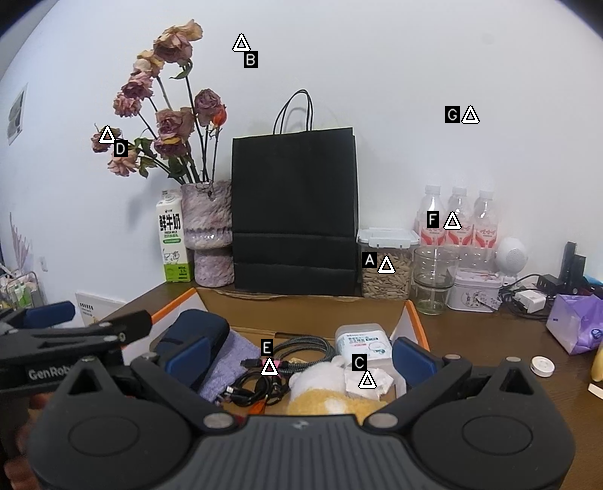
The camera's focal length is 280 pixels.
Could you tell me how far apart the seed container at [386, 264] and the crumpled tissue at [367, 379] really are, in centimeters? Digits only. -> 29.3
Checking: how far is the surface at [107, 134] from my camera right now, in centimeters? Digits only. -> 49.4
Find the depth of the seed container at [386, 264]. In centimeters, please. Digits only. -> 50.9
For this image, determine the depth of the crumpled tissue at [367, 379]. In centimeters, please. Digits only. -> 25.9
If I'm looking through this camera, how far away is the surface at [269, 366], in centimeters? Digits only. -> 31.9
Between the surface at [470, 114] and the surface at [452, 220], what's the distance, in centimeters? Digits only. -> 25.1
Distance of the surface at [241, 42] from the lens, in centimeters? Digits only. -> 52.2
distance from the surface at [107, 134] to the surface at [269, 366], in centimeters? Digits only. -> 64.1
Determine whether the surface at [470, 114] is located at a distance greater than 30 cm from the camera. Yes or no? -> yes
